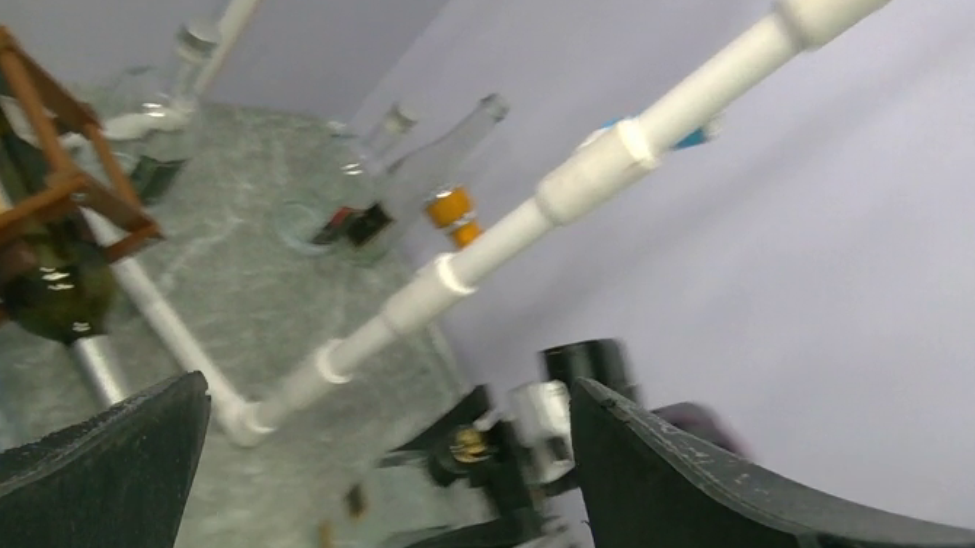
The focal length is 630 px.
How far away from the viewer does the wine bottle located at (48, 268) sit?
Approximately 41.5cm.
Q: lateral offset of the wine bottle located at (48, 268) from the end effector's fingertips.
Roughly 23.9cm to the left.
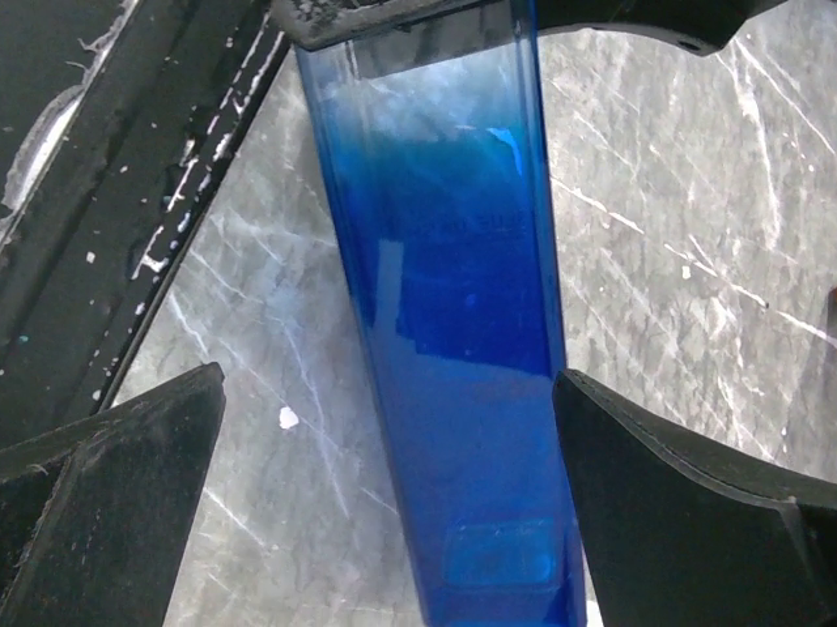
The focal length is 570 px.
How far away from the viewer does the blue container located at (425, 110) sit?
Approximately 14.1cm.
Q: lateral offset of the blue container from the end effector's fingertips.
Roughly 1.0cm to the right.
